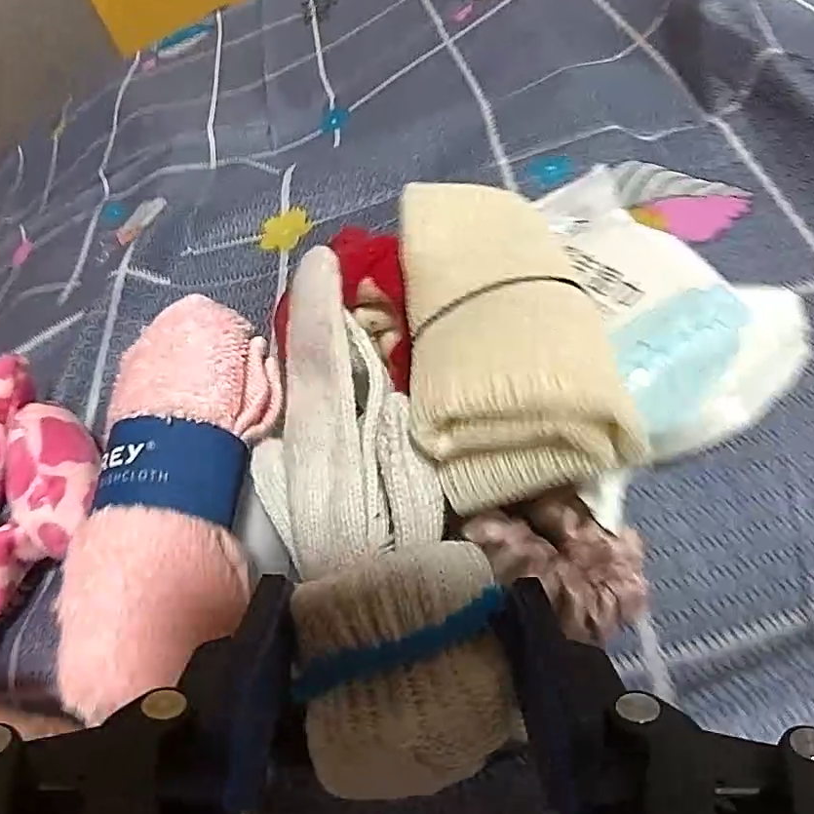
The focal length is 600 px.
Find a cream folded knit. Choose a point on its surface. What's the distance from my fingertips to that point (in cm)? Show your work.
Where the fingertips would meet: pixel (402, 598), depth ≈ 12.9 cm
Cream folded knit: pixel (501, 355), depth ≈ 12.1 cm
Ahead = object depth - fingertip depth = 12.1 - 12.9 = -0.8 cm
Right of the fingertips ≈ 2.0 cm
Down from the fingertips ≈ -5.2 cm
Distance = √(ahead² + right² + down²) = √((-0.8)² + 2.0² + (-5.2)²) = 5.6 cm
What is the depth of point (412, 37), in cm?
38.4
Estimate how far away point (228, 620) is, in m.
0.126
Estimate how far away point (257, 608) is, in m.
0.102
